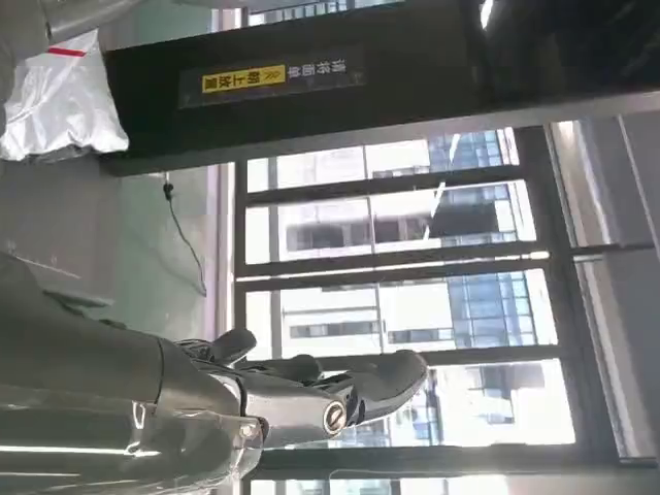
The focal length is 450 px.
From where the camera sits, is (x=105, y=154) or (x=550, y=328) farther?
(x=550, y=328)

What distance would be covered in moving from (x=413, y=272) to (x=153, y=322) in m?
2.51

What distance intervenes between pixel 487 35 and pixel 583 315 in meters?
2.62

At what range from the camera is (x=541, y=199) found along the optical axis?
9.656 feet

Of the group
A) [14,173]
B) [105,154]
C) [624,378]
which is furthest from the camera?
[624,378]

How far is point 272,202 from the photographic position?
3416 mm

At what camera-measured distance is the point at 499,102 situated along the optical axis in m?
0.44

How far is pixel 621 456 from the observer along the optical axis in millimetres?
2353

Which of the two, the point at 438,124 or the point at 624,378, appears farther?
the point at 624,378

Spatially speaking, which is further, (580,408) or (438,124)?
(580,408)

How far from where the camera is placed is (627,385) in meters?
2.39

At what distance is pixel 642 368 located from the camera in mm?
2345

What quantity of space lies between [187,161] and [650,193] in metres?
2.69

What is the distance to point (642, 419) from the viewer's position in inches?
90.22

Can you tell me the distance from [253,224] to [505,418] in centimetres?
212.1

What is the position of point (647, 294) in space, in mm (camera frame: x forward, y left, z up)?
(2478, -1705, -253)

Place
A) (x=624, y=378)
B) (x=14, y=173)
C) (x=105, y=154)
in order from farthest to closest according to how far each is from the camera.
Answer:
1. (x=624, y=378)
2. (x=105, y=154)
3. (x=14, y=173)

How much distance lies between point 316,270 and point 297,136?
2695 mm

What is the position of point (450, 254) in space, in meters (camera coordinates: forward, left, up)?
(2.986, -0.785, -0.044)

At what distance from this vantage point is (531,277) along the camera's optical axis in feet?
9.42

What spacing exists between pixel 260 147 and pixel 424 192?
286.8 centimetres

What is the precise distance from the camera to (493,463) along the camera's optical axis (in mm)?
2462

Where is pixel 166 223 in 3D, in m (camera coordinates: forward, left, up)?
(0.689, 0.258, 0.038)
